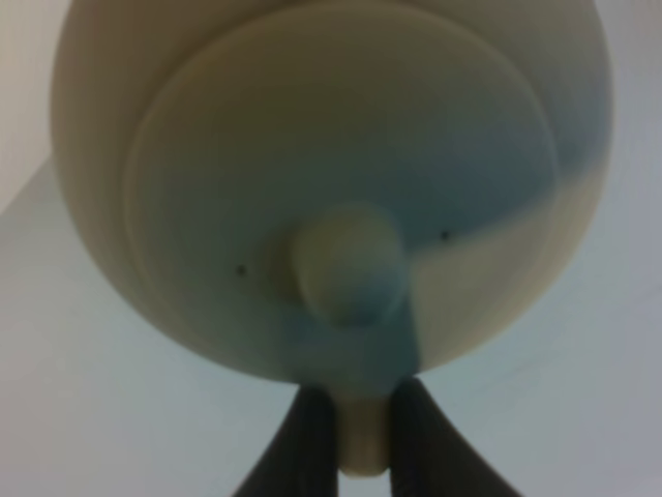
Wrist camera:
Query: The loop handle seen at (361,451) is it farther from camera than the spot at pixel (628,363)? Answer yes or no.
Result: no
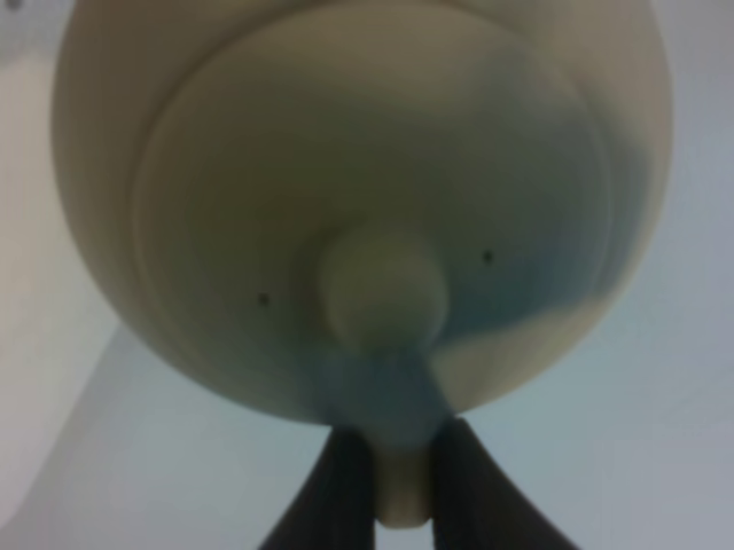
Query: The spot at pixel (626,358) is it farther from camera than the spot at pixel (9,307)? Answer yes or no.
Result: yes
